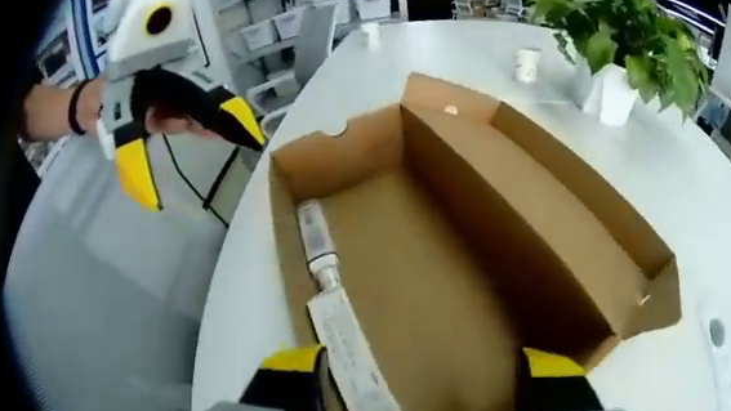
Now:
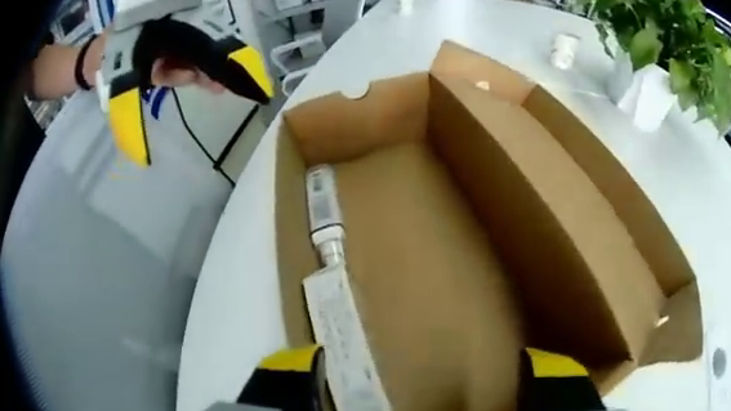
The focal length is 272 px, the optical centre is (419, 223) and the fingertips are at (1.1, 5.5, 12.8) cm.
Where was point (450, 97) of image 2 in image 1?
[422, 125]
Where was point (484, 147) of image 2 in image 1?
[457, 168]
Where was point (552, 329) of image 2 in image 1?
[541, 322]
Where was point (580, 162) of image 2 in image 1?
[551, 170]
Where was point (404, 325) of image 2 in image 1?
[403, 336]
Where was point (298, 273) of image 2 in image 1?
[302, 297]
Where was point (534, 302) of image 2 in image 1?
[521, 301]
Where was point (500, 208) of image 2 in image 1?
[479, 220]
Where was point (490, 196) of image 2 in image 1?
[468, 211]
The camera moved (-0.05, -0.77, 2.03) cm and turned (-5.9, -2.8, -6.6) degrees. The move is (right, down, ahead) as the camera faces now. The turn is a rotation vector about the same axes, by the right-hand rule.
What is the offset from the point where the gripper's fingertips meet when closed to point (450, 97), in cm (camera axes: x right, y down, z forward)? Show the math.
Same point in image 1: (422, 125)
Lens distortion: small
With the camera's turn undone = (422, 125) rotated by (5.9, 2.8, 6.6) degrees = (449, 94)
Shift in y = 94 − 97 = -3 px, too small to triangulate
Estimated depth ≈ 22.1 cm
Right of the camera ≈ 2.7 cm
Down from the camera ≈ -11.2 cm
Offset = (right, down, depth) − fingertips = (2.7, -11.2, 22.1) − (1.1, 5.5, 12.8) = (1.6, -16.7, 9.3) cm
Between the fingers? no
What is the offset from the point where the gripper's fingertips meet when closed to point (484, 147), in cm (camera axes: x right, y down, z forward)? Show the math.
Same point in image 1: (457, 168)
Lens distortion: small
With the camera's turn undone = (457, 168) rotated by (5.9, 2.8, 6.6) degrees = (480, 143)
Shift in x = 480 − 484 = -4 px, too small to triangulate
Estimated depth ≈ 19.8 cm
Right of the camera ≈ 4.9 cm
Down from the camera ≈ -5.9 cm
Offset = (right, down, depth) − fingertips = (4.9, -5.9, 19.8) − (1.1, 5.5, 12.8) = (3.8, -11.4, 7.0) cm
Between the fingers? no
